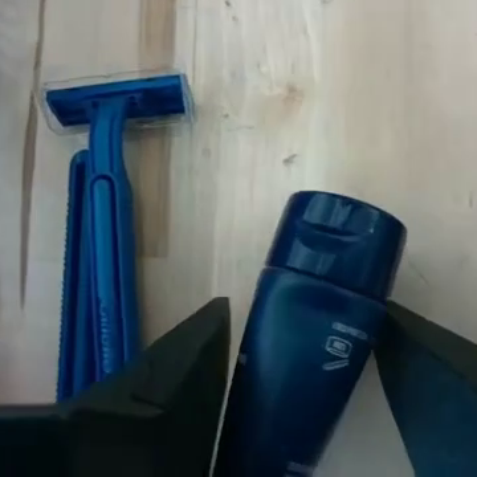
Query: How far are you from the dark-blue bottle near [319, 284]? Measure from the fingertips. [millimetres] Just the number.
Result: 30
